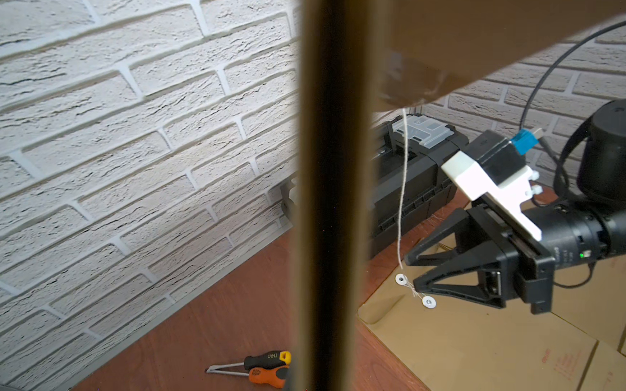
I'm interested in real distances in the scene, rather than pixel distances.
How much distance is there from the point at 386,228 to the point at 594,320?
36.3 cm

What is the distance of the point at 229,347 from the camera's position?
0.481 metres

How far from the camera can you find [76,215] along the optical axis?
39.7 centimetres

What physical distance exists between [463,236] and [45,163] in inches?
22.05

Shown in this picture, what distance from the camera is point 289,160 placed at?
0.636m

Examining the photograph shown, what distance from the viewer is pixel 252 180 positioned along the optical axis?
23.18 inches

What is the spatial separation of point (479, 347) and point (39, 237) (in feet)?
2.397

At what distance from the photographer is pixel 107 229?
0.434 meters

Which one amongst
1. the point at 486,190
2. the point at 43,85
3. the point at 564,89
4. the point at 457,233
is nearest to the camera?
the point at 486,190

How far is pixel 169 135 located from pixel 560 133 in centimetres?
85.7

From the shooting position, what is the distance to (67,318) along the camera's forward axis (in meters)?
0.456

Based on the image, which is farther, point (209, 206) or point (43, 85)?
point (209, 206)

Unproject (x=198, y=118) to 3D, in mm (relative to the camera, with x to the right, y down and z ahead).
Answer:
(-212, -133, 455)

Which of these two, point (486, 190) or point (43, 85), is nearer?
point (486, 190)

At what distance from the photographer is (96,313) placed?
0.486m

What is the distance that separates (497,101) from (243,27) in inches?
25.62

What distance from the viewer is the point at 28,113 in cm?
32.3

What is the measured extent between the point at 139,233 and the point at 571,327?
787 mm

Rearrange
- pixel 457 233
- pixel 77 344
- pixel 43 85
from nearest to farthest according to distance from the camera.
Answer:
pixel 457 233 → pixel 43 85 → pixel 77 344

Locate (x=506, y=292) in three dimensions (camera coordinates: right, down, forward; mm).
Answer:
(176, 83, 216)

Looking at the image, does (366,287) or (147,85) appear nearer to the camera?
(147,85)

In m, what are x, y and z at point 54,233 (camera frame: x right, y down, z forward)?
(-0.414, 0.058, 0.389)

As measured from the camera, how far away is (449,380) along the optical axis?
37.7 cm
